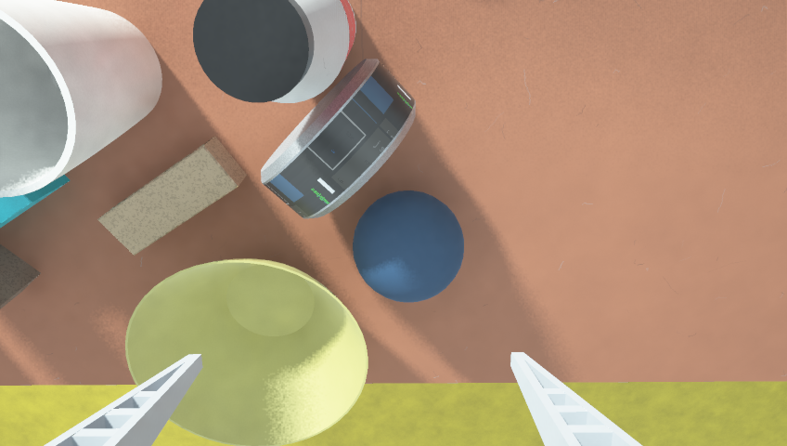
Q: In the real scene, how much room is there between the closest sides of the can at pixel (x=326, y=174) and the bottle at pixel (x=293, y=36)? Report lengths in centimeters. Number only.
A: 0.6
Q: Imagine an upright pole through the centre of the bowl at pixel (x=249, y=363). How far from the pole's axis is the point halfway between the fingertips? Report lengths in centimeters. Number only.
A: 11.3
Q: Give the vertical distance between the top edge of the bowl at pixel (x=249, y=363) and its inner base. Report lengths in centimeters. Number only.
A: 6.2
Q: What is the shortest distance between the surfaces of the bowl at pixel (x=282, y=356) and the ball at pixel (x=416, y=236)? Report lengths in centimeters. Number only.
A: 1.8
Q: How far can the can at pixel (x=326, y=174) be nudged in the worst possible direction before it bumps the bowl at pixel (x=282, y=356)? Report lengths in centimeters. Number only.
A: 2.8
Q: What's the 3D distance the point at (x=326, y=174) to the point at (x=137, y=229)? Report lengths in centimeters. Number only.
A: 14.7
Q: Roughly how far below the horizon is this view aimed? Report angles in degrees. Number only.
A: 65
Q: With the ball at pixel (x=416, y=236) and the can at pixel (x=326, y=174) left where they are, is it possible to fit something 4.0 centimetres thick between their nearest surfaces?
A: no
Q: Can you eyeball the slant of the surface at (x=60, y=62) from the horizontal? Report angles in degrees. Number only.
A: 89
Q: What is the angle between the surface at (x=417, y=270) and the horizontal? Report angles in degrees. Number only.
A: 8
